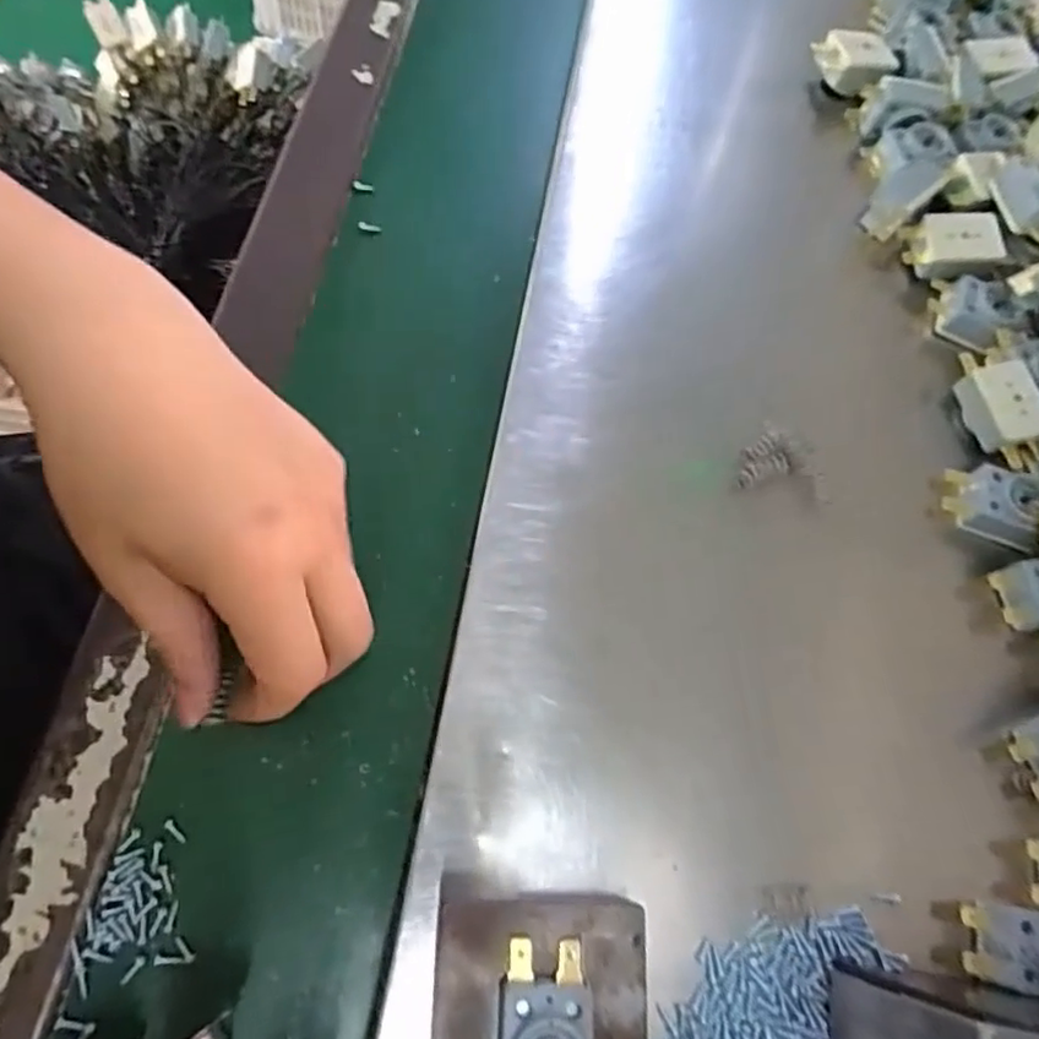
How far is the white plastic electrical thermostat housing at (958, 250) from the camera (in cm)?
37.6
